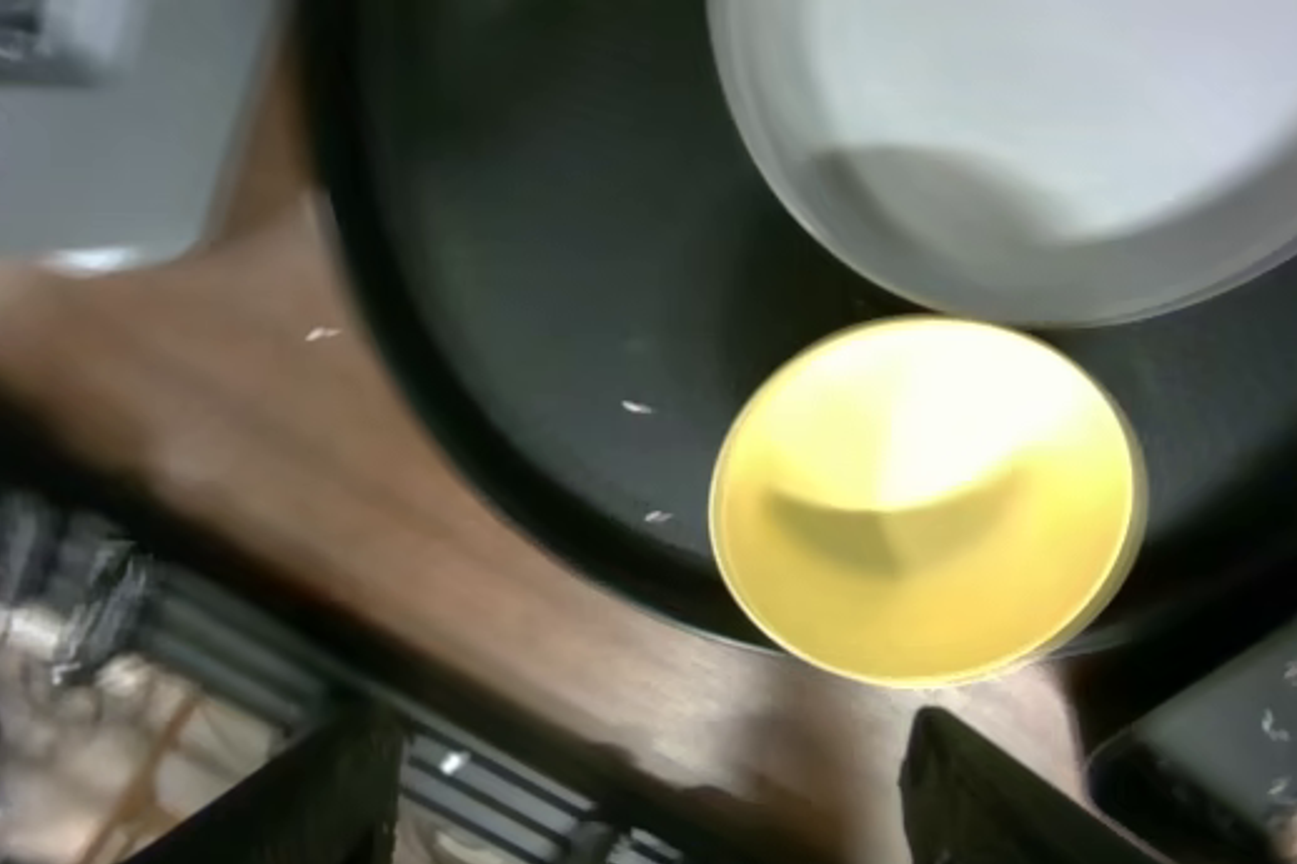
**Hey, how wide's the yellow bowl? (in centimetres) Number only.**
12.0

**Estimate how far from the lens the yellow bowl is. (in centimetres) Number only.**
28.2

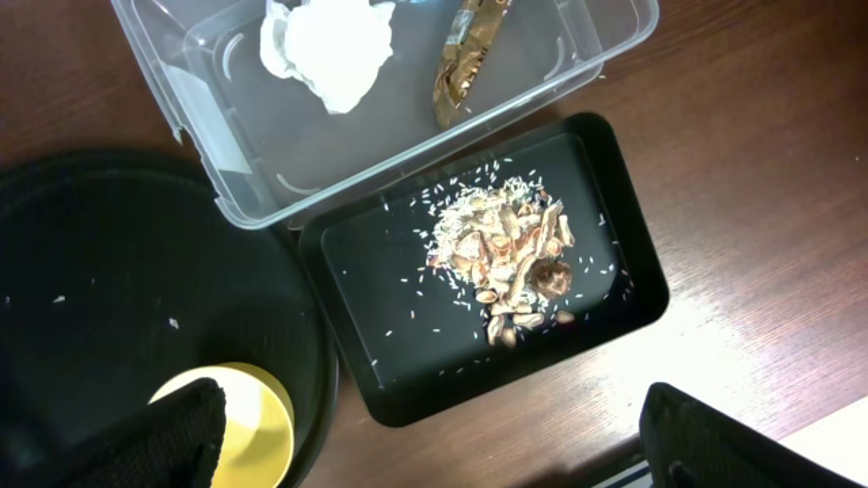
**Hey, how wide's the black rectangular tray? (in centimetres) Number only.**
19.4

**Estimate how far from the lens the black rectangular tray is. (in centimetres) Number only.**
39.9

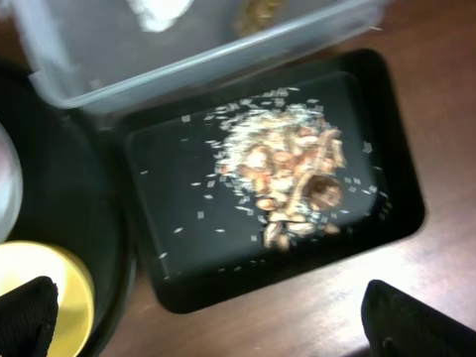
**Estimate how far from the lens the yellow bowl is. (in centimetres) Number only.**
27.2

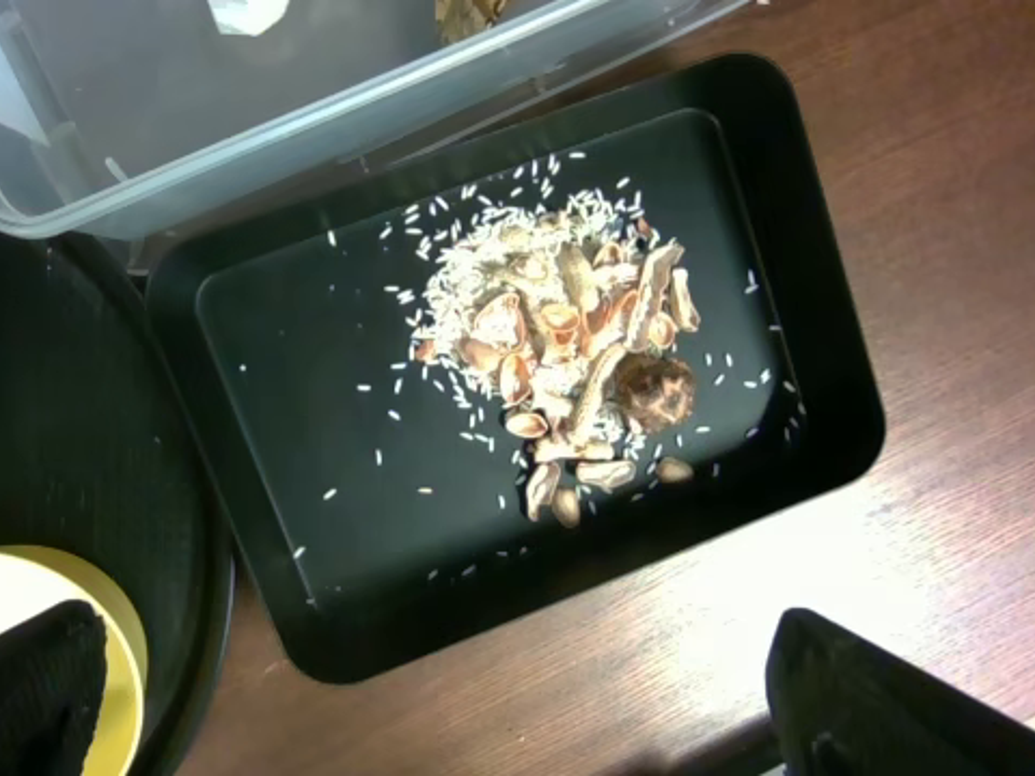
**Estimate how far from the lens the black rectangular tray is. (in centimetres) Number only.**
32.1

